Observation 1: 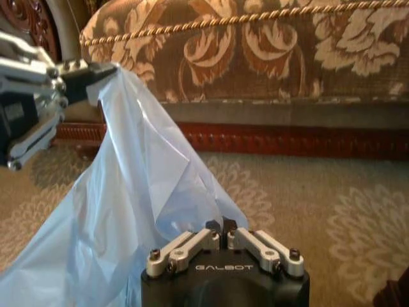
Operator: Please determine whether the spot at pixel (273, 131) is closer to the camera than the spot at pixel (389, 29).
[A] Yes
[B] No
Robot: B
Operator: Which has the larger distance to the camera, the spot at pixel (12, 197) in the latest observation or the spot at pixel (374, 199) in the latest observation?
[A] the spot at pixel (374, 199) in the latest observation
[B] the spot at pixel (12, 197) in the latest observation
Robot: B
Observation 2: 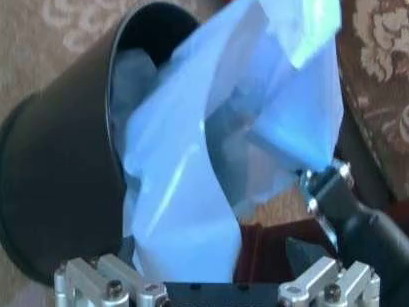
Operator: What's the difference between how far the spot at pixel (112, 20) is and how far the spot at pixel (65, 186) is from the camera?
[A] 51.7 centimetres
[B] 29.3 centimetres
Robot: B
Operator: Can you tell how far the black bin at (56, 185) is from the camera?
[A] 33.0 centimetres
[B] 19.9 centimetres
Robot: A
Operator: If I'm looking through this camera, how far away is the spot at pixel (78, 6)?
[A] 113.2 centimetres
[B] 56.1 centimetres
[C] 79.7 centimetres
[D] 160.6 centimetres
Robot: B
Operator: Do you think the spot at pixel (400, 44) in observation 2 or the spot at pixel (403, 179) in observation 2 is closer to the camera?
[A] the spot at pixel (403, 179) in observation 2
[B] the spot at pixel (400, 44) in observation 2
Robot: B
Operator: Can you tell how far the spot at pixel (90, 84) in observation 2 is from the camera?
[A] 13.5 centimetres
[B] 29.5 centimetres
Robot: B
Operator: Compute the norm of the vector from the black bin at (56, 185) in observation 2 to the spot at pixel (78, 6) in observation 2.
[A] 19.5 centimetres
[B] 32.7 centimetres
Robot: B
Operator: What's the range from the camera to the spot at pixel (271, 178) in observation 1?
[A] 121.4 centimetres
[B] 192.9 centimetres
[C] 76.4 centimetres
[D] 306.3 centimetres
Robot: C
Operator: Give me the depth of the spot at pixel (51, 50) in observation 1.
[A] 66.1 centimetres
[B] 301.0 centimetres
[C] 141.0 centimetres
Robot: A
